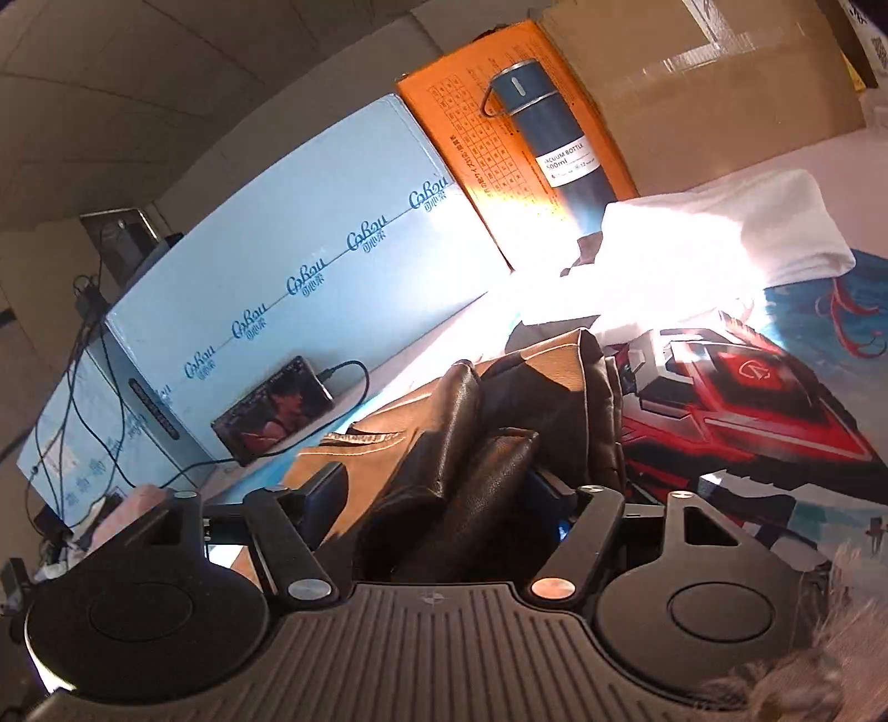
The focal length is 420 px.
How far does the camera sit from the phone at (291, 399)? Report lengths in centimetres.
47.4 centimetres.

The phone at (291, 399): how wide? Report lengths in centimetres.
7.1 centimetres.

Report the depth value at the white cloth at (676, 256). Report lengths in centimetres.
24.7 centimetres.

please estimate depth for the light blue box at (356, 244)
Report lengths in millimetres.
459 millimetres.

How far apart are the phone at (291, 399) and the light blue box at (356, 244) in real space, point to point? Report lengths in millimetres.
197 millimetres.

